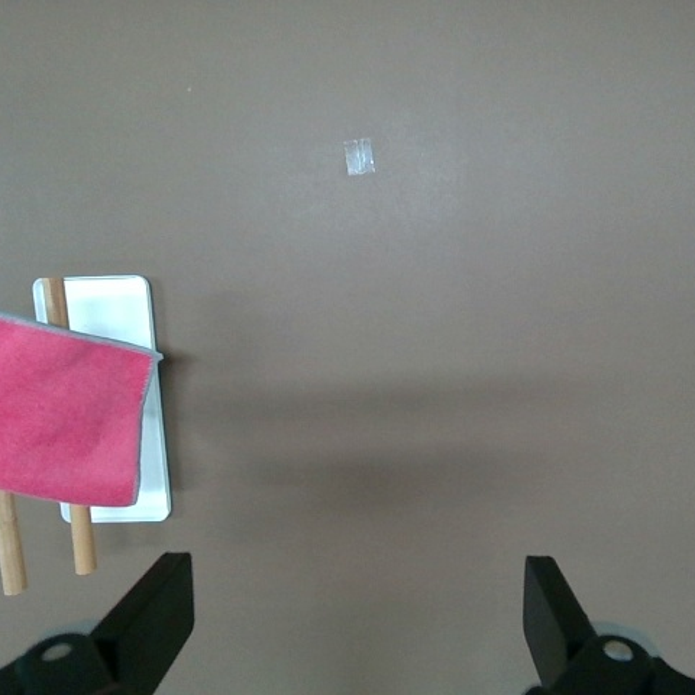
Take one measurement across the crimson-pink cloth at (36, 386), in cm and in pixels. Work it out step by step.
Real span ≈ 12.3 cm
Edges: (16, 491), (49, 326)
Span in the image = √((49 - 16)² + (491 - 326)²) = 168 px
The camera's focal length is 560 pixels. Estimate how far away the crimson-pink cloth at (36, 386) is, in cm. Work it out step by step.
Distance from the camera = focal length · real span / span in the image = 560 · 12.3 / 168 = 41.0 cm
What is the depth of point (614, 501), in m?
0.550
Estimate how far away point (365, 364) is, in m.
0.533
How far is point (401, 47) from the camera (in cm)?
49.6
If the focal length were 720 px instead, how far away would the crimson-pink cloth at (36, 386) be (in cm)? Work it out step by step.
Distance from the camera = focal length · real span / span in the image = 720 · 12.3 / 168 = 52.7 cm
